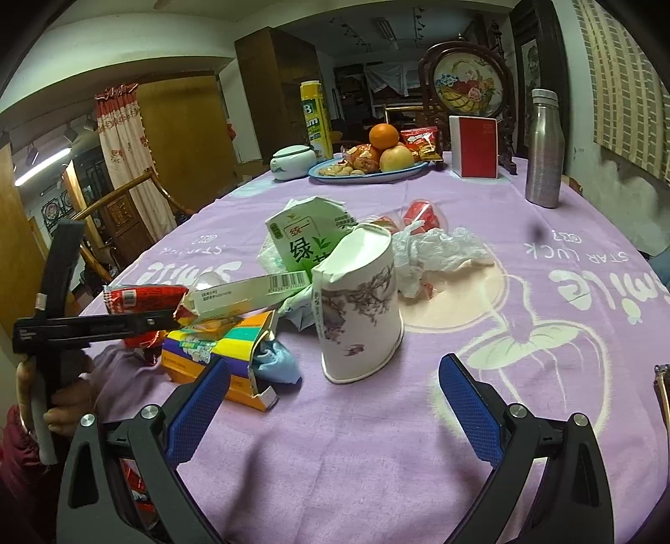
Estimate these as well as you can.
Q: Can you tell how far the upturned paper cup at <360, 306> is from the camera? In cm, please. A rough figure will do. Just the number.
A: 13
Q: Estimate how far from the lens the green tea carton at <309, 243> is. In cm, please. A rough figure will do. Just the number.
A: 21
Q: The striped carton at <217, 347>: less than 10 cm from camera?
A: no
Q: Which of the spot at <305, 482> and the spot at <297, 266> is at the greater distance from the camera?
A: spot at <297, 266>
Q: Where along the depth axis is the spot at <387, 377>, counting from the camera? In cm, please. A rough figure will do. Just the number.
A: 15
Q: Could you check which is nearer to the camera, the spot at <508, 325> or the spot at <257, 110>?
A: spot at <508, 325>
